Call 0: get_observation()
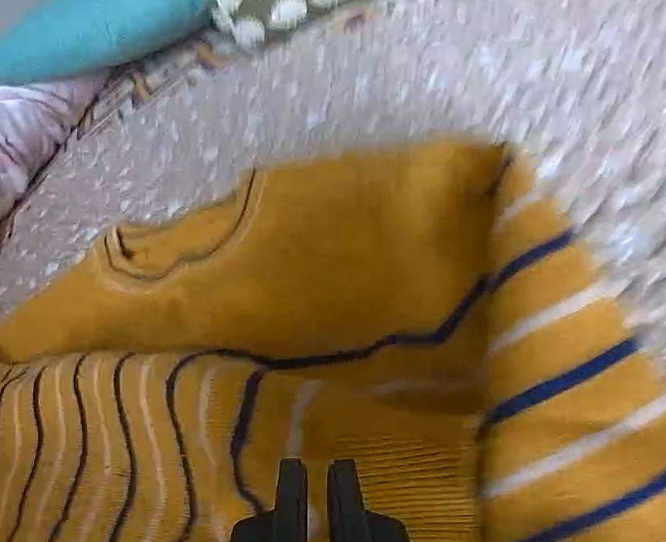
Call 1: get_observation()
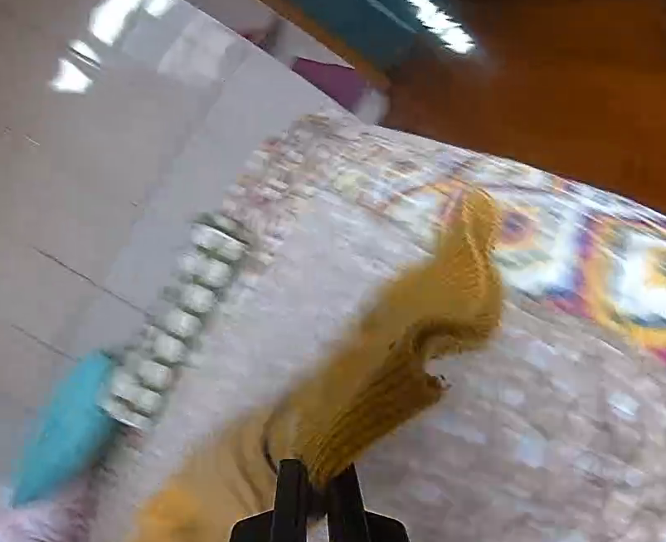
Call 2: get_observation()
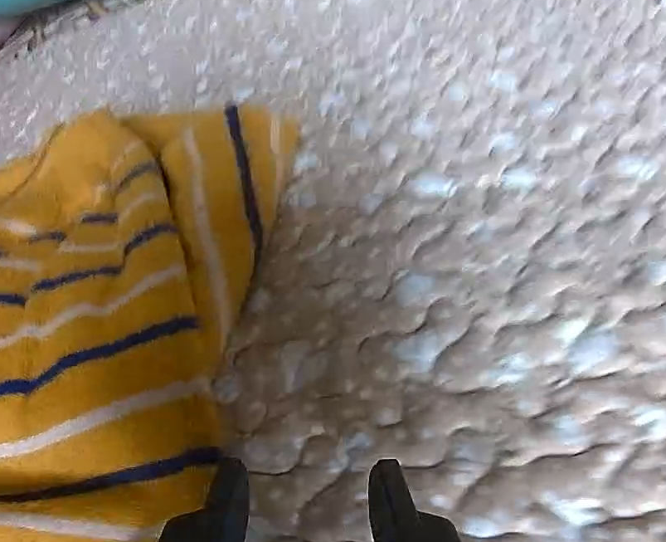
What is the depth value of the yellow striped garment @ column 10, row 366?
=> Around 5.5 inches.
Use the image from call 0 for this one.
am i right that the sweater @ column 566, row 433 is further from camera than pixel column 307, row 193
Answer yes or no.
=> no
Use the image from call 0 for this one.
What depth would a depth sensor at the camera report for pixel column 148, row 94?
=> I'd estimate 25.5 inches.
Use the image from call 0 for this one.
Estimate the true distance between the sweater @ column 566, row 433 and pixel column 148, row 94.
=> Around 26.5 inches.
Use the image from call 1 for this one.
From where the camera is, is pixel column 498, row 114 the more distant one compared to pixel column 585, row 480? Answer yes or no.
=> yes
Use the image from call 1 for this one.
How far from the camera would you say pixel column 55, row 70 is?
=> Looks like 76.1 inches.
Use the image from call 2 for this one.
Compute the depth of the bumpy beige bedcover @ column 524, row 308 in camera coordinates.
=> 6.4 inches from the camera.
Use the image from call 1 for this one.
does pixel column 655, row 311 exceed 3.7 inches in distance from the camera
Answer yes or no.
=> yes
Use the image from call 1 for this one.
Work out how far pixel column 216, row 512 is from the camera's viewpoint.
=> I'd estimate 17.2 inches.
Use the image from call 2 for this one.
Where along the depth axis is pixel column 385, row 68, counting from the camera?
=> 11.4 inches.
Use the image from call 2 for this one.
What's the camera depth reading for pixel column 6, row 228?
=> Roughly 8.2 inches from the viewpoint.
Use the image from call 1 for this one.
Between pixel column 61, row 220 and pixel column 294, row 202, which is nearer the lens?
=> Pretty sure it's pixel column 294, row 202.
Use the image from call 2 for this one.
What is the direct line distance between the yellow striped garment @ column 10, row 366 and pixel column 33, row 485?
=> Just about 1.6 inches.
